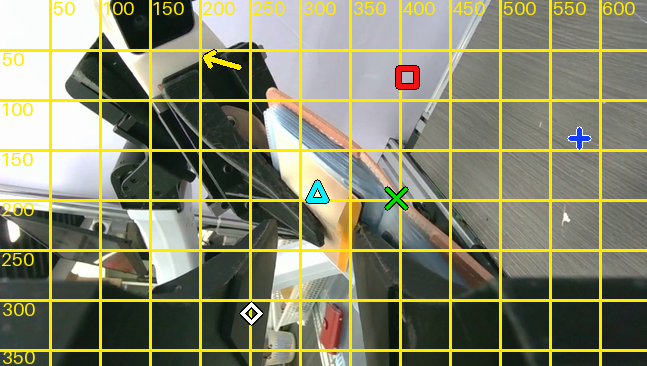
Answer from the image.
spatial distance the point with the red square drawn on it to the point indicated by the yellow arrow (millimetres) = 551
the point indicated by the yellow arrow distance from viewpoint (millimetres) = 199
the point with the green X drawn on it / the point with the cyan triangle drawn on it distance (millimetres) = 43
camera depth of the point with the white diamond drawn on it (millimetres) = 92
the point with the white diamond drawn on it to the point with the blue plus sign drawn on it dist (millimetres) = 416
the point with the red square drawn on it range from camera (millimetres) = 670
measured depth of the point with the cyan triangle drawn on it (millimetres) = 156
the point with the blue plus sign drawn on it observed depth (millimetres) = 360
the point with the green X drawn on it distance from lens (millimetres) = 126
